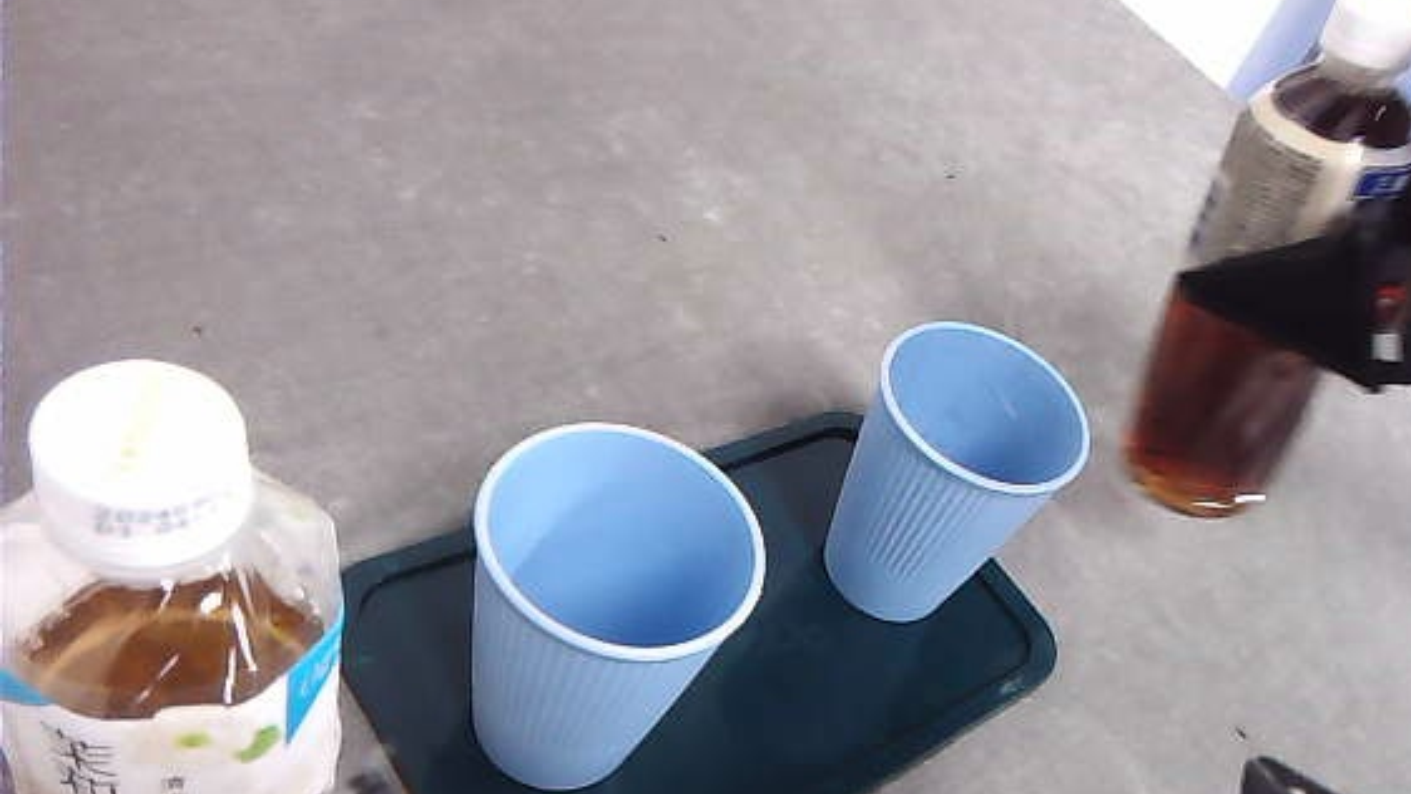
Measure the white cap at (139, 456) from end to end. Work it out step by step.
Physical span ≈ 3.4 cm
Endpoints: (124, 363), (157, 569)
Apparent span = √((157 − 124)² + (569 − 363)²) = 209 px
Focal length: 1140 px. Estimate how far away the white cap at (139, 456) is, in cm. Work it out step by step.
Distance = focal length × physical span ÷ apparent span = 1140 × 3.4 ÷ 209 = 18.5 cm
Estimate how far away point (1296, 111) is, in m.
0.422
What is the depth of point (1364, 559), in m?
0.636
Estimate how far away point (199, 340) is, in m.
0.455
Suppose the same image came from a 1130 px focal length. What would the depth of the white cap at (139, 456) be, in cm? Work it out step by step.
Distance = focal length × physical span ÷ apparent span = 1130 × 3.4 ÷ 209 = 18.4 cm
